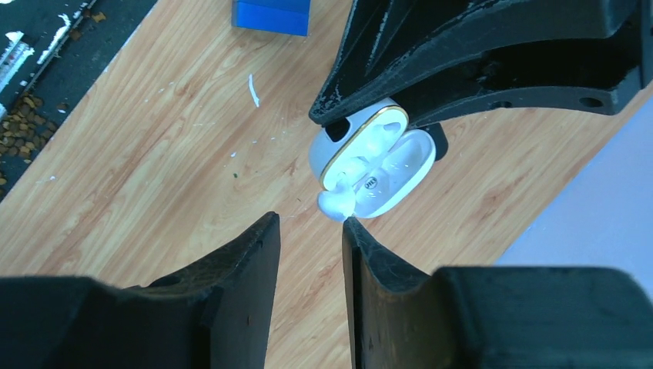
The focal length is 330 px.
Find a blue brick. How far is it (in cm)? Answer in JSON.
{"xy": [270, 15], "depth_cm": 28.6}
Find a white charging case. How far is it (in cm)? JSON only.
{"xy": [370, 167], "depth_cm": 16.3}
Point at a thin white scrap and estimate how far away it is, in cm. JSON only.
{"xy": [61, 30], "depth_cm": 26.1}
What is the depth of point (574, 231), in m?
0.608
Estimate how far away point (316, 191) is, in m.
0.423
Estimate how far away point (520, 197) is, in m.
0.608
